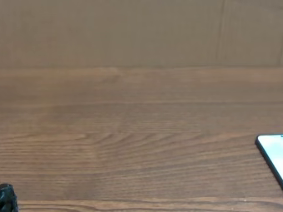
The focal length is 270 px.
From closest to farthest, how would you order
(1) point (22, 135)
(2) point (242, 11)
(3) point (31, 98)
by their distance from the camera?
(1) point (22, 135), (3) point (31, 98), (2) point (242, 11)

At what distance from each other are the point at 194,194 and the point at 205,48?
0.379 meters

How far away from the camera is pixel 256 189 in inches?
12.12

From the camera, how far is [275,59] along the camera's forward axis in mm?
604

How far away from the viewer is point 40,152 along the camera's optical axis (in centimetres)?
37.3

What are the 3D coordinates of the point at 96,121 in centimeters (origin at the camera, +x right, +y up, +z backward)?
(-7.0, -2.5, -43.4)

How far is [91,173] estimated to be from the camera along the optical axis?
336mm

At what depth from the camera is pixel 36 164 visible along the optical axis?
13.91 inches

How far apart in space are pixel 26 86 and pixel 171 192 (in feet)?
1.264

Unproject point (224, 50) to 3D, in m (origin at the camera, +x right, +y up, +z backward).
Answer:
(0.185, 0.124, -0.596)

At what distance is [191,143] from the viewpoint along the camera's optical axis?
1.248ft

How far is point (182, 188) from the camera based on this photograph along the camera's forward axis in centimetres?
31.2

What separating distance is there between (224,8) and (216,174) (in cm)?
37.2

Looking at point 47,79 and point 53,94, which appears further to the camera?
point 47,79

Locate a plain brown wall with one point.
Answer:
(90, 3)

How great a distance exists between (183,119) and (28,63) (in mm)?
393

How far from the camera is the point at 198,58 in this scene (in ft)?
1.993

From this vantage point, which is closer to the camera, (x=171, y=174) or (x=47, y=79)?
(x=171, y=174)
